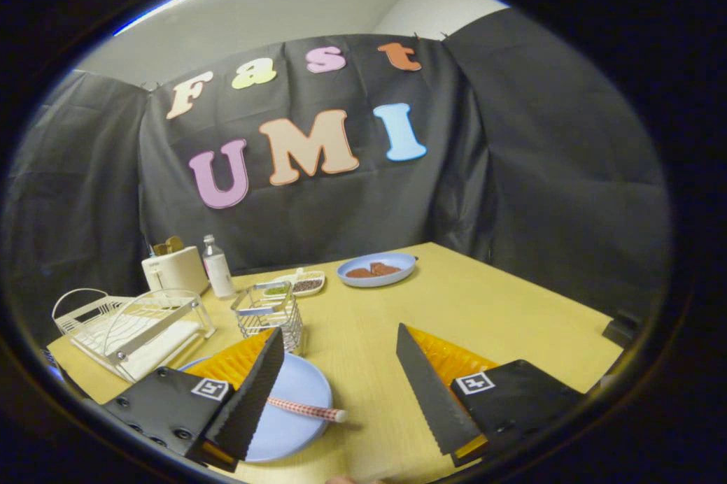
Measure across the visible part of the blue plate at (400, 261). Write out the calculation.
Actual size ≈ 19.1 cm
Edge pixels: (338, 274), (414, 265)
Size in pixels = √((414 − 338)² + (274 − 265)²) = 77 px
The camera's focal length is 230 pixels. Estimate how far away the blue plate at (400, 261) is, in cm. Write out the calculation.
Distance from the camera = focal length × actual size / size in pixels = 230 × 19.1 / 77 = 57.1 cm
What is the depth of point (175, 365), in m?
0.240
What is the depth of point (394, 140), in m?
0.792
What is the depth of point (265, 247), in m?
0.905
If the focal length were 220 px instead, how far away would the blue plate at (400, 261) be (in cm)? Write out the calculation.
Distance from the camera = focal length × actual size / size in pixels = 220 × 19.1 / 77 = 54.6 cm
